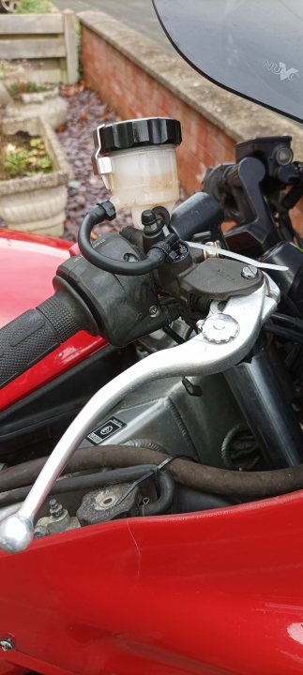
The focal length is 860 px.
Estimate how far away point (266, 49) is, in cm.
57.7
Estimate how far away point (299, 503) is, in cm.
53.7
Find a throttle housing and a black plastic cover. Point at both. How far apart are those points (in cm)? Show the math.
Throttle housing: pixel (116, 293), depth ≈ 55.5 cm
Black plastic cover: pixel (139, 133), depth ≈ 56.2 cm
Offset in the image plane ≈ 10.6 cm
Depth offset = 56.2 - 55.5 = 0.7 cm
Distance = sqrt(offset in the image plane^2 + depth offset^2) = sqrt(10.6^2 + 0.7^2) = 10.6 cm
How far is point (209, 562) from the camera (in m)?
0.595
